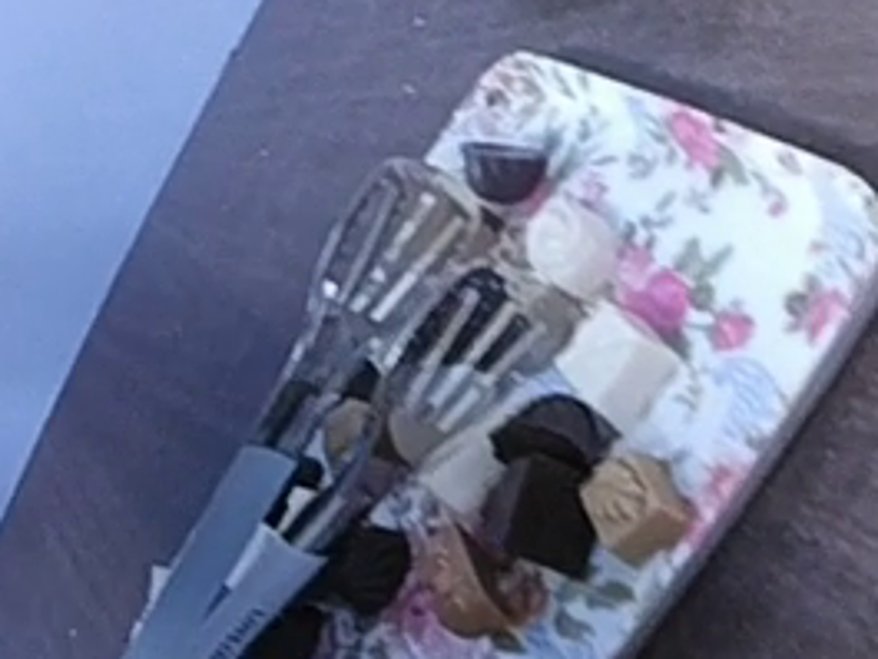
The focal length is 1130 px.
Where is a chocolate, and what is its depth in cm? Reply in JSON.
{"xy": [637, 508], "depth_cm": 26.7}
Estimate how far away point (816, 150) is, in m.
0.287
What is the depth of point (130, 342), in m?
0.653
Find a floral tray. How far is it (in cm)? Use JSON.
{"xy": [753, 266], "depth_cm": 28.6}
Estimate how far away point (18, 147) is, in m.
0.733
